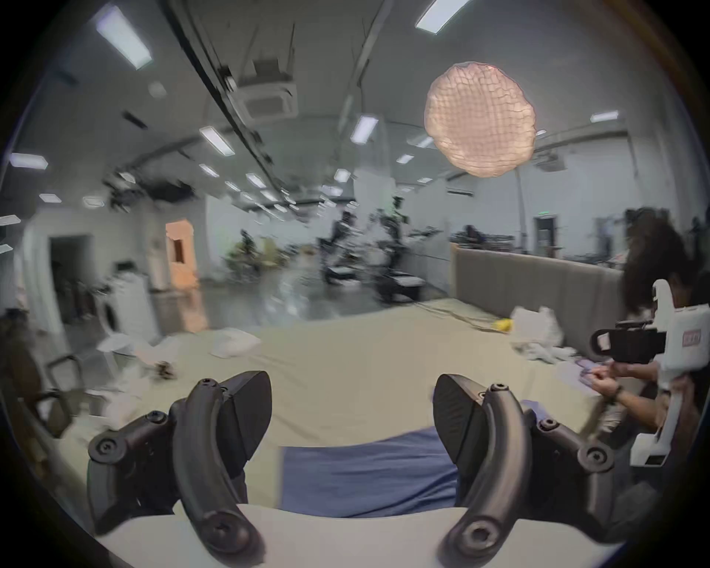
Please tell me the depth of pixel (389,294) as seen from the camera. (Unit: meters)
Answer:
I'd say 2.92 m.
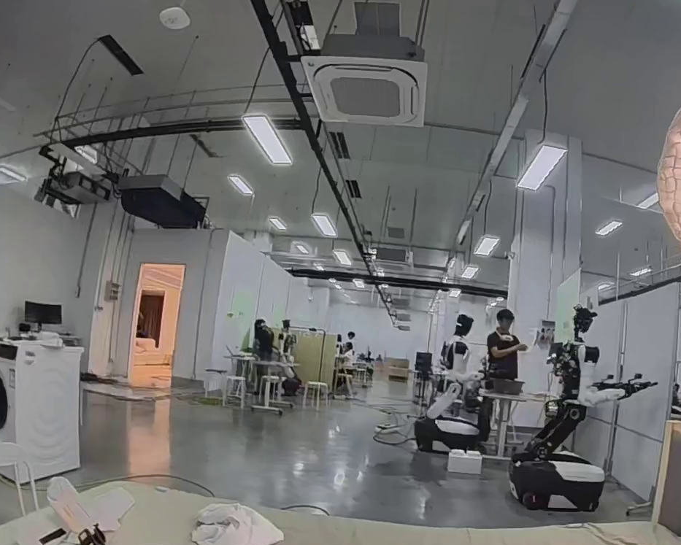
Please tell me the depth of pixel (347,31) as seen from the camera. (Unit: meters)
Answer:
I'd say 5.27 m.
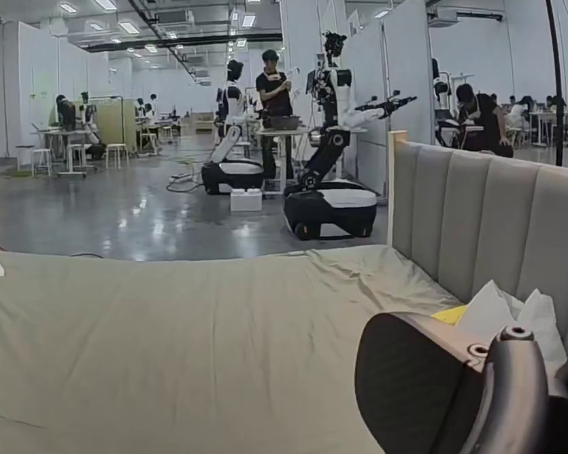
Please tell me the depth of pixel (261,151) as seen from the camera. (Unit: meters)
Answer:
I'd say 4.62 m.
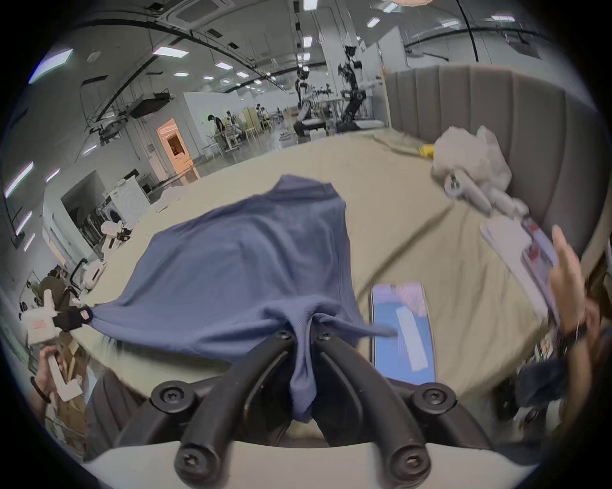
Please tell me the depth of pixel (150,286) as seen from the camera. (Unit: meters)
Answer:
I'd say 0.30 m.
